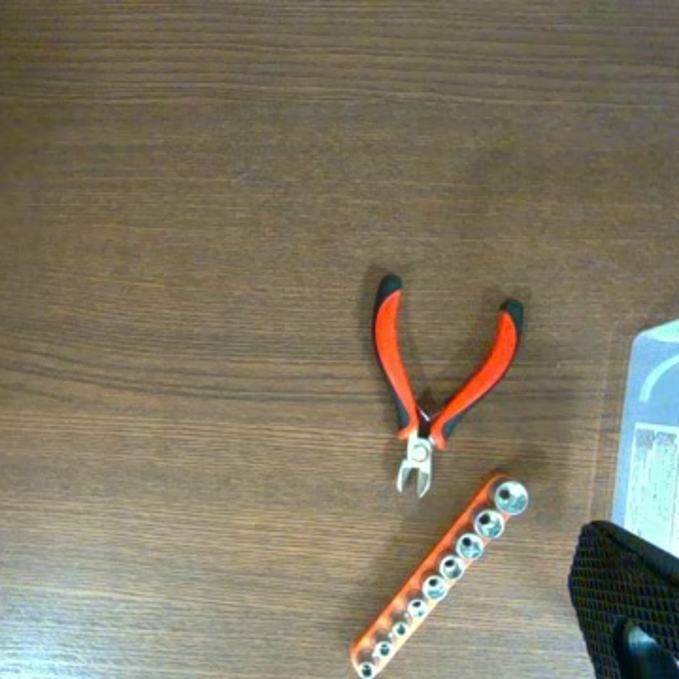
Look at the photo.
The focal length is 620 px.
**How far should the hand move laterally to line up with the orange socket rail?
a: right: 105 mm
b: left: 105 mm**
a: right: 105 mm

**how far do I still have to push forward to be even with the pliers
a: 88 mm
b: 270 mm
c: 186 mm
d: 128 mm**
c: 186 mm

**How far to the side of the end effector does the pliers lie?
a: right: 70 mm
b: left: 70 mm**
a: right: 70 mm

